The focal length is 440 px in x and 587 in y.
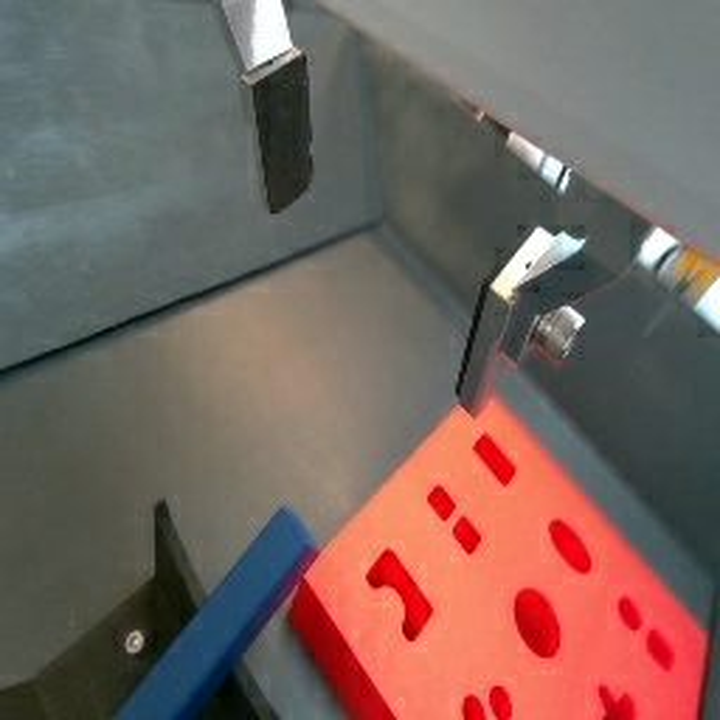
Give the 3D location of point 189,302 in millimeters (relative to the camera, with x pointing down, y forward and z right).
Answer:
(-42, 422, -156)

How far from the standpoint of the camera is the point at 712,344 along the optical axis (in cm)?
42.0

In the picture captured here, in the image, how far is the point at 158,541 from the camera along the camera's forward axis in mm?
246

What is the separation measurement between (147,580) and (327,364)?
21.6 centimetres

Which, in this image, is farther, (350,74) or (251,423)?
(350,74)

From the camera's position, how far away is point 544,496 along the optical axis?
1.201 feet

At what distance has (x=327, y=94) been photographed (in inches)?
21.23

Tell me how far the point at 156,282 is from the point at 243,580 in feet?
0.869

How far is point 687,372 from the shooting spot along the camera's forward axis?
434mm

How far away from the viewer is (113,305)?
372 millimetres

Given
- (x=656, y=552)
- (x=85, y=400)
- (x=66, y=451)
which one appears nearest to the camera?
(x=66, y=451)

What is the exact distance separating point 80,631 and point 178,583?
74mm

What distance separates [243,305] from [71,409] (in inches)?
6.62

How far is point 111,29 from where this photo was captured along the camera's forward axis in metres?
0.375

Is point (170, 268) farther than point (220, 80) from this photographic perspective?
No

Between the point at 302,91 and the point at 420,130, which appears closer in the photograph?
the point at 302,91

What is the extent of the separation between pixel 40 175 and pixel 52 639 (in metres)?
0.255

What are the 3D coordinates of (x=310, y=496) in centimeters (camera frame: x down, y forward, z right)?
(8.3, 35.5, -3.3)

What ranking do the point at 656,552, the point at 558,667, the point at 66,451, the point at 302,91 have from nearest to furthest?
the point at 302,91 → the point at 558,667 → the point at 66,451 → the point at 656,552

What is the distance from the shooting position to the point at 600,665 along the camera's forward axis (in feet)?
0.982

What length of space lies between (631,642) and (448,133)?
0.435m

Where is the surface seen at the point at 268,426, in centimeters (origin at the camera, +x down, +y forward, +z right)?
(4.3, 37.7, -7.2)

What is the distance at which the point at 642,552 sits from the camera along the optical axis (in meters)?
0.437
